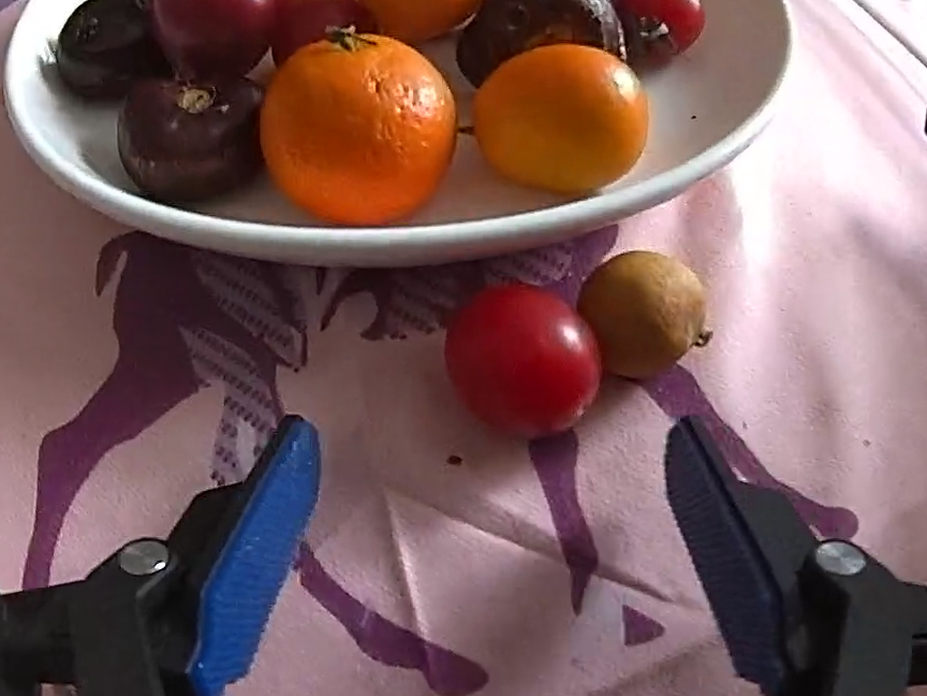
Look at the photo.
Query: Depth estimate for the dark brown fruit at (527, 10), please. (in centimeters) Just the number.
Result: 15.8
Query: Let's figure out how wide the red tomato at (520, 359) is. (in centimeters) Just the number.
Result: 3.0
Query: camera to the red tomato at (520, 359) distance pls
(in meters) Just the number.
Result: 0.120
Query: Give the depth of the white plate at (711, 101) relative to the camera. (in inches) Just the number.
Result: 7.2
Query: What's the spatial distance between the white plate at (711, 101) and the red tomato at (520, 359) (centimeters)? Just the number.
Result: 10.8
